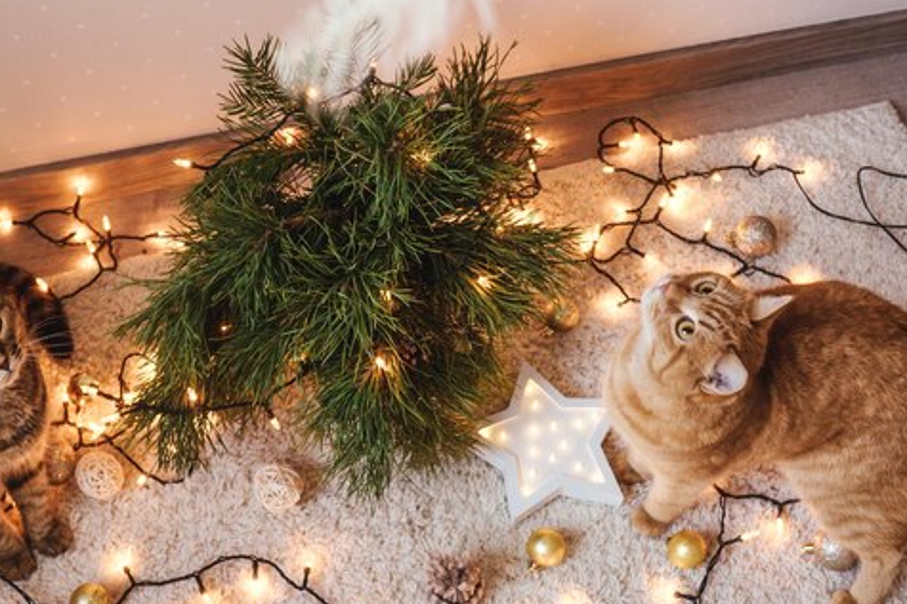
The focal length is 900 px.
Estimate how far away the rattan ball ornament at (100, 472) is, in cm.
136.1
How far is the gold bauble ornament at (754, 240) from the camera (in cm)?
148.9
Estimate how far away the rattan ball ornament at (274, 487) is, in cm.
134.3
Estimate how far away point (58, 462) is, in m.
1.405
